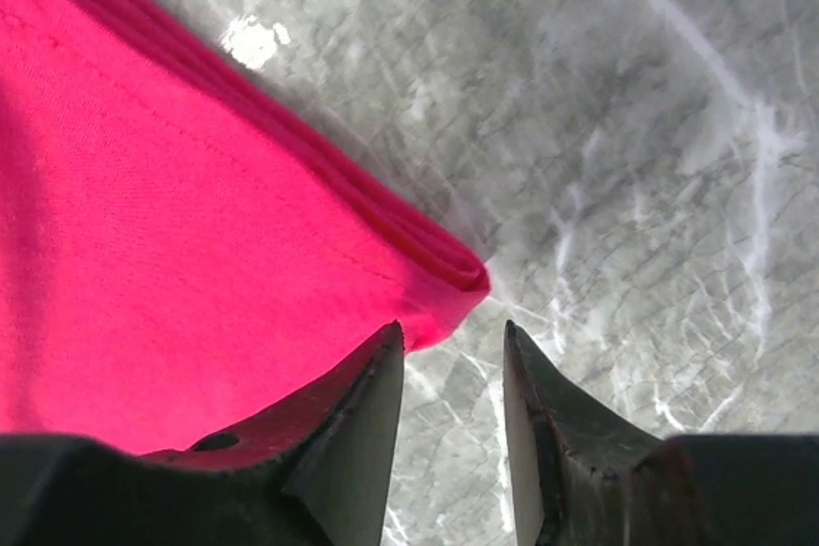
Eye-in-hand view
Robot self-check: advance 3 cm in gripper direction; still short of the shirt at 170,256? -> no
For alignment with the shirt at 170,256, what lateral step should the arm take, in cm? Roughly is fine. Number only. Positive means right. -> -8
